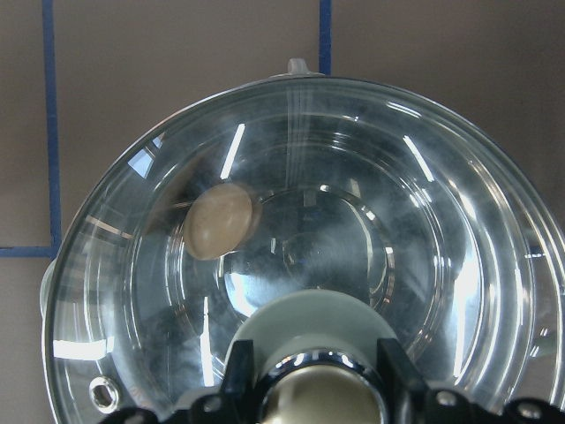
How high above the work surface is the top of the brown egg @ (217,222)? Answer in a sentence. It reaches 0.092m.
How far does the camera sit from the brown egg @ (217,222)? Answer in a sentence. Its depth is about 0.269m.
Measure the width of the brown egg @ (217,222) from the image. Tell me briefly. Best guess: 0.055m.
